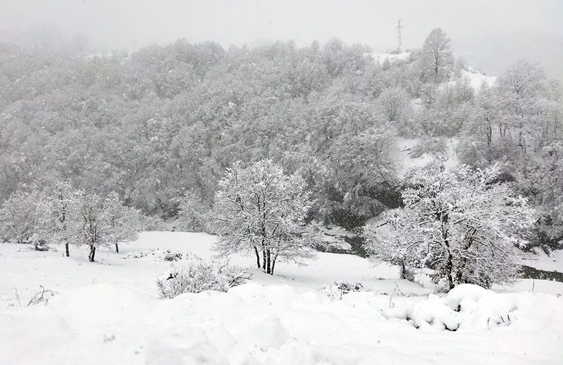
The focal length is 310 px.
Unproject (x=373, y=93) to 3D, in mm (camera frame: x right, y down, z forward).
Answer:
(15079, -14555, 50142)

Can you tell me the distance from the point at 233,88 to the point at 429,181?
46.2 m

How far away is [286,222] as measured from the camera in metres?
17.1

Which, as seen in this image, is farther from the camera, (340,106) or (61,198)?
(340,106)

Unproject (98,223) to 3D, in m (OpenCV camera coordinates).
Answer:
(-11.83, 2.62, 19.78)

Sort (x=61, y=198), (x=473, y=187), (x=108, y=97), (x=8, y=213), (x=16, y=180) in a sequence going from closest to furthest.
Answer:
(x=473, y=187), (x=61, y=198), (x=8, y=213), (x=16, y=180), (x=108, y=97)

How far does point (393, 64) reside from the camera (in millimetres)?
55966

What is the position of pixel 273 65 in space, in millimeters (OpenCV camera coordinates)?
(-1482, -22751, 59643)

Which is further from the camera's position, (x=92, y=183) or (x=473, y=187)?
(x=92, y=183)

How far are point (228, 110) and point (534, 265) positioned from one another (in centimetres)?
4371

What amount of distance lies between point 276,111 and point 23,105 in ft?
160

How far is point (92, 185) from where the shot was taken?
47251 millimetres

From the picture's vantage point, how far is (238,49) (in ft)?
235

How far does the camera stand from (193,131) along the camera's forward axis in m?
49.5

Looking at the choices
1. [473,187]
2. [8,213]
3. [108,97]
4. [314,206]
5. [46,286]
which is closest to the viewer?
[46,286]

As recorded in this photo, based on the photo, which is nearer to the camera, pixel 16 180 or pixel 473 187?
pixel 473 187

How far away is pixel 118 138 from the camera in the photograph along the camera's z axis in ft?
169

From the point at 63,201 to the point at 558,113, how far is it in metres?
44.3

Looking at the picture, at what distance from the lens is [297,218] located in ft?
59.3

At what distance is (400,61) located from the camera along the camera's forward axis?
55620mm

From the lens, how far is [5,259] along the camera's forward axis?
674 inches

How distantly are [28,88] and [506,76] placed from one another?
272 feet

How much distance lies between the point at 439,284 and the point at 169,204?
3901 cm
